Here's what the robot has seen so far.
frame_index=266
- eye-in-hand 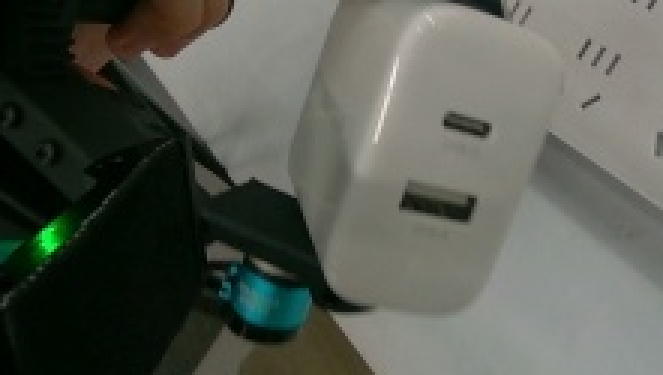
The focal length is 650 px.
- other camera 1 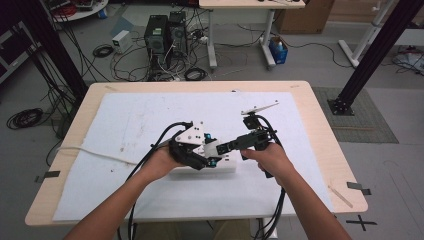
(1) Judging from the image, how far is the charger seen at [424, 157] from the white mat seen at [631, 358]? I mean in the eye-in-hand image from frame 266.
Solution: 17.5 centimeters
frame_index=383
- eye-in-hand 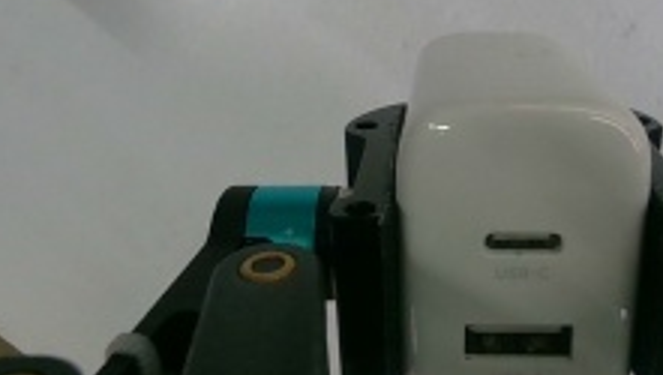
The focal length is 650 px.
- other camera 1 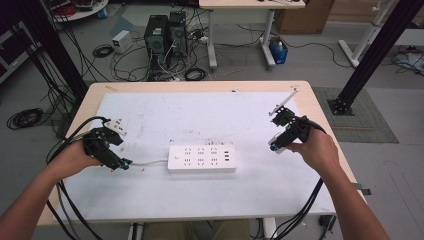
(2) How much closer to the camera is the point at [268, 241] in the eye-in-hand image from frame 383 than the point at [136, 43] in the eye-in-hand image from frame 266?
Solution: 9.7 centimeters
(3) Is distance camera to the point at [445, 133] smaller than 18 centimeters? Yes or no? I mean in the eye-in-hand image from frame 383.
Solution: yes
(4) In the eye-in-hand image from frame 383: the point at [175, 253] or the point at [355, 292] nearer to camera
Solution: the point at [355, 292]
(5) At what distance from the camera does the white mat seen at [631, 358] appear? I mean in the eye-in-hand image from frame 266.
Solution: 21.2 centimeters
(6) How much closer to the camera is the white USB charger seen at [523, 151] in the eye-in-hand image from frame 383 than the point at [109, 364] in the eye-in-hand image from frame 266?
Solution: 2.3 centimeters
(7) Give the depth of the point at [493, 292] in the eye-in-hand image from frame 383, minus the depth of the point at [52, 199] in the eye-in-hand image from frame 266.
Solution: -5.7 centimeters
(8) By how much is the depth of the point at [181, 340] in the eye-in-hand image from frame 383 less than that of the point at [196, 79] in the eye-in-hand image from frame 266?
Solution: 36.6 centimeters
